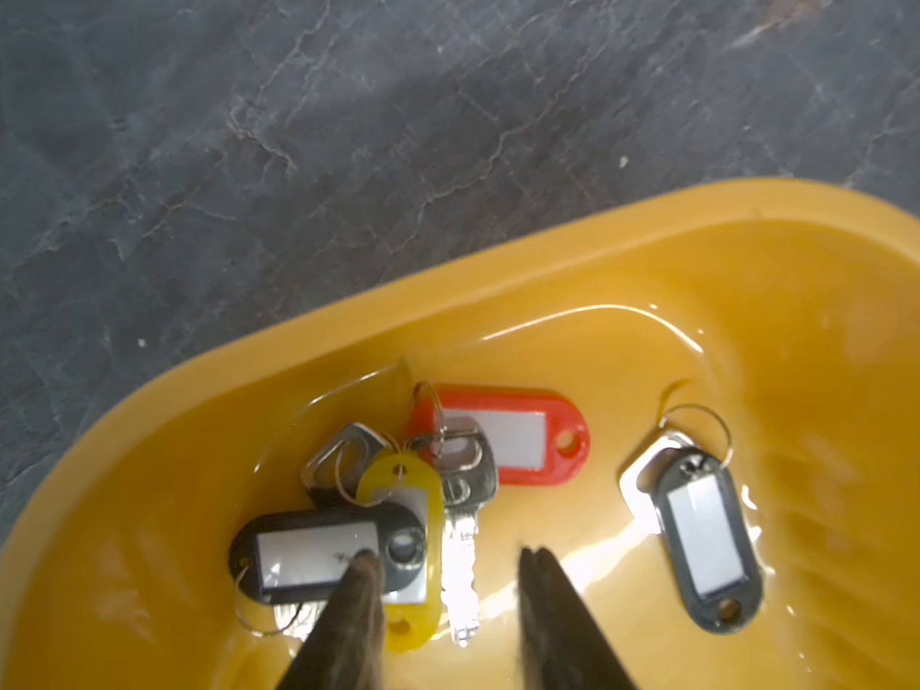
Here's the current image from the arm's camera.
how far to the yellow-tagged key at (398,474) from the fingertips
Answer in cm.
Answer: approx 3 cm
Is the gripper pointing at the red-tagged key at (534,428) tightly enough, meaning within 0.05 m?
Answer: Yes.
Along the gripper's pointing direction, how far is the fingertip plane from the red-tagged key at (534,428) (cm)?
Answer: 4 cm ahead.
